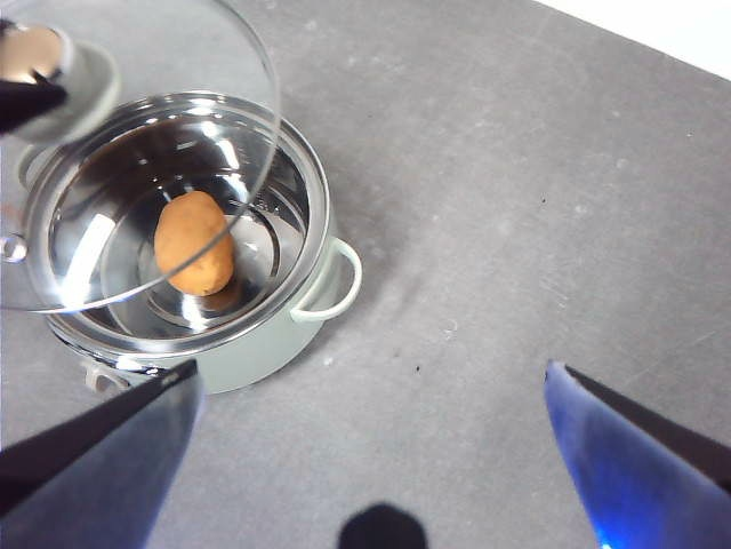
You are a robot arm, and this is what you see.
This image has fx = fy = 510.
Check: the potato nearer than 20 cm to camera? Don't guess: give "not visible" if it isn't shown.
No.
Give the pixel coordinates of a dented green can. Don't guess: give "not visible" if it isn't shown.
not visible
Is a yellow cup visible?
No.
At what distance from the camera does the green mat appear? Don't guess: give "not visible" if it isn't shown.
not visible
